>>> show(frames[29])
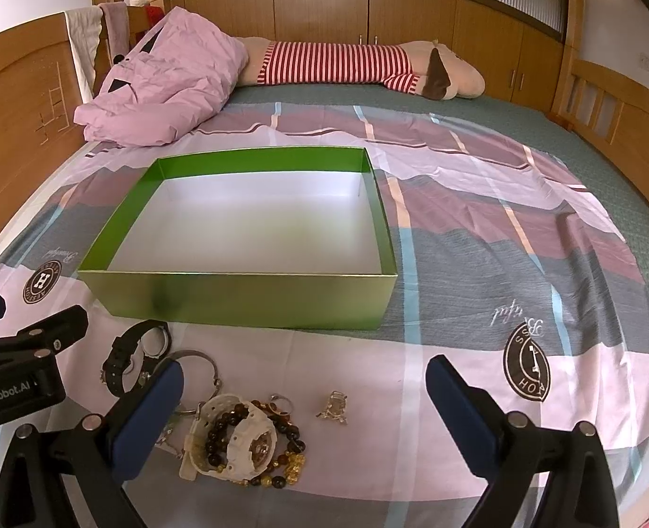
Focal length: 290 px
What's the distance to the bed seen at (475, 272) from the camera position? about 29.3 cm
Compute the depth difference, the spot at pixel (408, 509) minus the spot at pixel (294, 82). about -71.4 cm
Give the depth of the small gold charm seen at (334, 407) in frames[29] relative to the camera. about 20.0 cm
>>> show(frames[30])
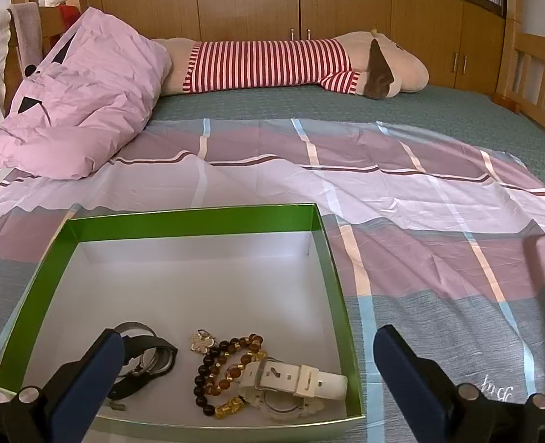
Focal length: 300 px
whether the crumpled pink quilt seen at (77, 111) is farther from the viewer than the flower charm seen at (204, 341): yes
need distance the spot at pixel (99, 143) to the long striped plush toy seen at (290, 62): about 63.5 cm
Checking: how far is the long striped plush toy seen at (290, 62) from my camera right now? about 86.4 cm
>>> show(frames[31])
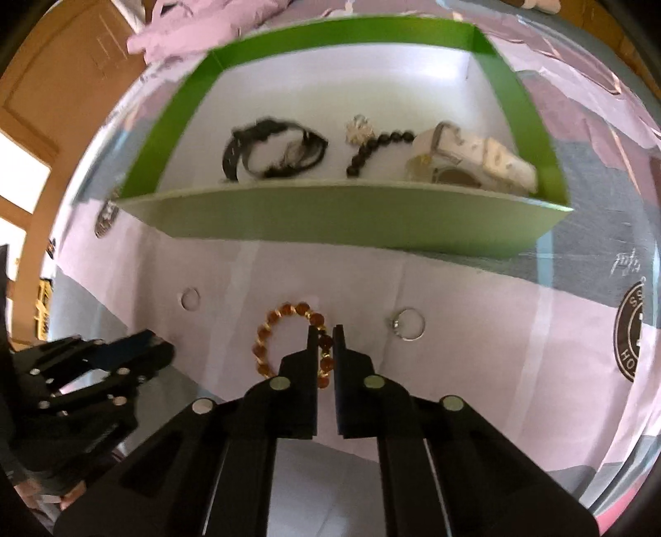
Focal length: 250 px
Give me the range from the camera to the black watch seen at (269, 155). about 19.9 cm
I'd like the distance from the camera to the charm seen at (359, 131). about 17.0 cm
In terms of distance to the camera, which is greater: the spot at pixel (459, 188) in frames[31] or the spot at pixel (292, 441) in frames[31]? the spot at pixel (292, 441) in frames[31]
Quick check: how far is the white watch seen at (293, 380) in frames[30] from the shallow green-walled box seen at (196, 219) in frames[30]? about 18.2 cm
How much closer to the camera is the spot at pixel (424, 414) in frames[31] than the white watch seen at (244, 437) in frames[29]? 8.0 cm
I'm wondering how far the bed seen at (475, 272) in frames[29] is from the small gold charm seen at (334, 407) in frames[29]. about 21.0 cm
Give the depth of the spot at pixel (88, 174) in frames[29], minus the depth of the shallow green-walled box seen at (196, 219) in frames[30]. 17.8 cm
